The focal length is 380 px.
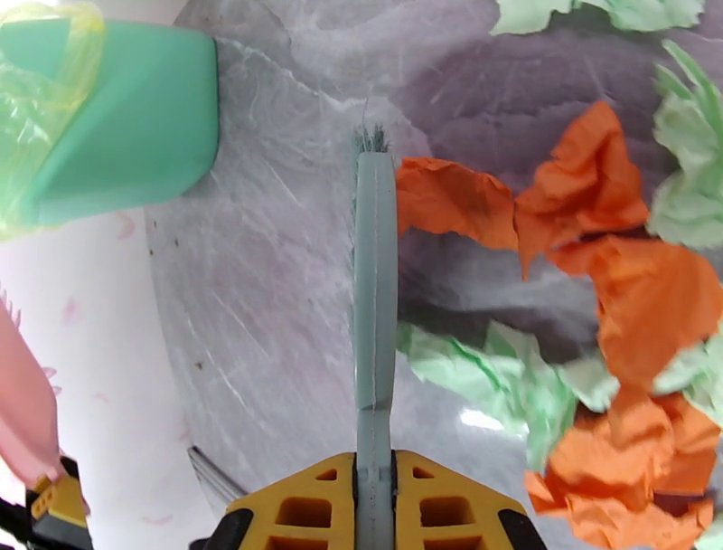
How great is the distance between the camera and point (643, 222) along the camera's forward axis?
121mm

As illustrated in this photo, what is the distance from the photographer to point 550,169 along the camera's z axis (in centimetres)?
13.1

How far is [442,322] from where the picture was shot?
7.89 inches

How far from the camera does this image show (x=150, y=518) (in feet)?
1.856

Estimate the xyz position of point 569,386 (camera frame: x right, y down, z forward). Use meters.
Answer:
(0.081, 0.045, 0.135)

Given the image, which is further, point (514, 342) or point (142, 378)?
point (142, 378)

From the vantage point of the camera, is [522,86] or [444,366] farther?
[444,366]

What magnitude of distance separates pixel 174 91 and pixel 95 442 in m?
0.641

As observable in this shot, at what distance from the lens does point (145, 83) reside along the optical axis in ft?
0.842

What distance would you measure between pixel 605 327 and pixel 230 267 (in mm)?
322

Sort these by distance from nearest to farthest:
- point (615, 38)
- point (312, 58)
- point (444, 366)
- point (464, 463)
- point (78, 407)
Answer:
point (615, 38) < point (444, 366) < point (464, 463) < point (312, 58) < point (78, 407)

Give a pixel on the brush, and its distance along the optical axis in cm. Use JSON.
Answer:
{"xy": [376, 298], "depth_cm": 8.3}

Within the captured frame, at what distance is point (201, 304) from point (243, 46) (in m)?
0.291

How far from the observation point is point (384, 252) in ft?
0.276

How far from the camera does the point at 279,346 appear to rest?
0.315 m

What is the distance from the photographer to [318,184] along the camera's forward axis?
0.813ft

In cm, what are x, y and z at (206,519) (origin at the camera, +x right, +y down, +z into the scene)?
(-37.5, 55.3, 66.2)

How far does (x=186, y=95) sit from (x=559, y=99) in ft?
1.030
